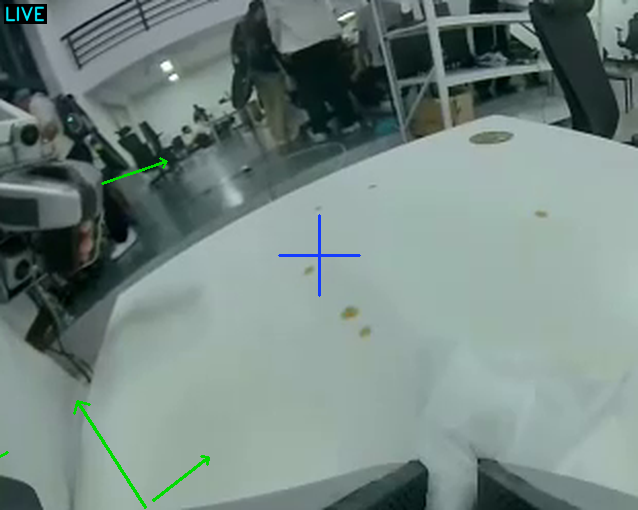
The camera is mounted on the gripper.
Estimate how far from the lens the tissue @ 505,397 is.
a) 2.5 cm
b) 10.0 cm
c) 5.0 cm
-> b
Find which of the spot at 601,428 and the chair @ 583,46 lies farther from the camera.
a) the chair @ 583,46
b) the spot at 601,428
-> a
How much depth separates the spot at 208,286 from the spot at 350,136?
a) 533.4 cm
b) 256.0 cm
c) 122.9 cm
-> b
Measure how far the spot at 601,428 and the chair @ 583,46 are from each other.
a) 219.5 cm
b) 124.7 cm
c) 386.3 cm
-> b
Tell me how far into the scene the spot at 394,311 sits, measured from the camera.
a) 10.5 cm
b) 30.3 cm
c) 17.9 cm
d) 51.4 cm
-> c
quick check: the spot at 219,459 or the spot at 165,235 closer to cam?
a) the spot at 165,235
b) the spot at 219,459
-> b
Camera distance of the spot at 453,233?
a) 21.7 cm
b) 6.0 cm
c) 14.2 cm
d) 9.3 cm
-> a
